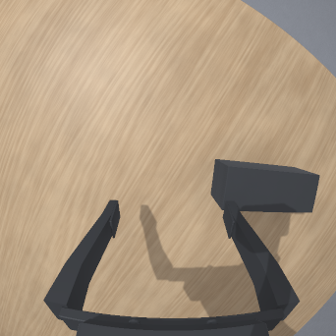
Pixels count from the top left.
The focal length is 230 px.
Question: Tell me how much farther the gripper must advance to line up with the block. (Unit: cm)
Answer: 0.8cm.

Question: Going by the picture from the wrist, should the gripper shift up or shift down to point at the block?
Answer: Up.

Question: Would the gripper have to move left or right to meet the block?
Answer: Right.

